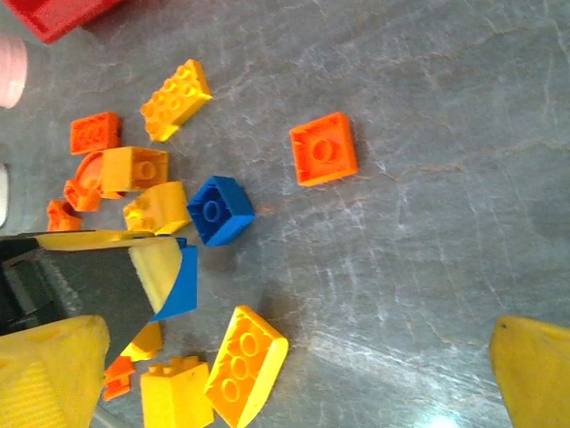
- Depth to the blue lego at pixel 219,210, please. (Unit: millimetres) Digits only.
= 228
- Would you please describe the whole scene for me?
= Toy building blocks in yellow, orange and blue are scattered on a dark grey surface, mostly toward the left side. Yellow gripper fingertips show at the lower edges, and a dark object with pale yellow parts reaches in from the left over some of the blocks. Part of a red object is visible at the top left corner.
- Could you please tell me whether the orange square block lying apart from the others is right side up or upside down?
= It is upside down, with its hollow underside showing.
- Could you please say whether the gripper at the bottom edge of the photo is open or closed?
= It is open.
